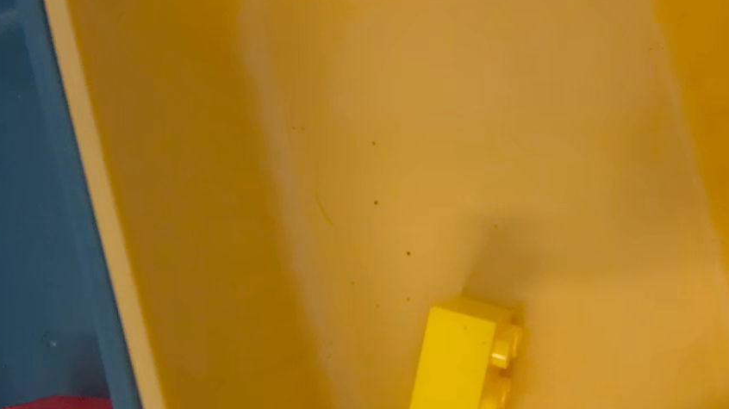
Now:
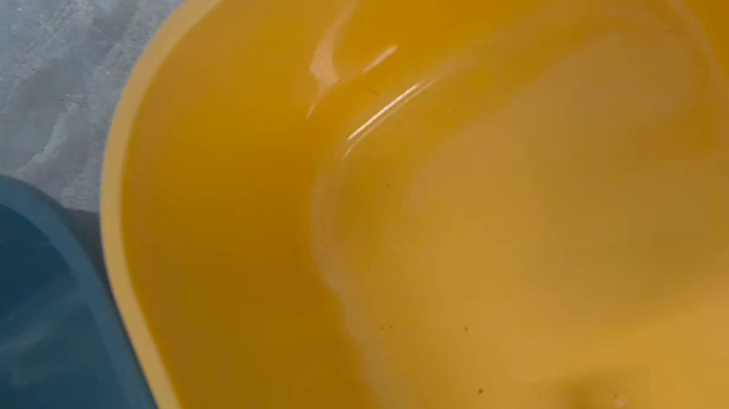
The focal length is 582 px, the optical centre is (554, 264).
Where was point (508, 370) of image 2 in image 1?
[403, 187]
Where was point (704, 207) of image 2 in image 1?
[602, 80]
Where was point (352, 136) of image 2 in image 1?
out of view
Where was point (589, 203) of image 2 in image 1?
[505, 54]
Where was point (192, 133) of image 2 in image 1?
out of view
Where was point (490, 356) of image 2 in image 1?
[389, 171]
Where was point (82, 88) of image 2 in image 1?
out of view
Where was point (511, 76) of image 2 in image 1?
out of view
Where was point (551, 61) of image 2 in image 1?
out of view
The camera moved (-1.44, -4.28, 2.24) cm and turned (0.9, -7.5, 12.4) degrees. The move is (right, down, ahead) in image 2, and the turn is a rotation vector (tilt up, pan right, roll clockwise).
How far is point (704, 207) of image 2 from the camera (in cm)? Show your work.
In image 1: (602, 80)
Lens distortion: small, but non-square pixels can throw off triangulation
Estimated depth ≈ 16.4 cm
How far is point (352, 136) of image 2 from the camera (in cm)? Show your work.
In image 1: out of view, so can't triangulate
Estimated depth ≈ 18.2 cm
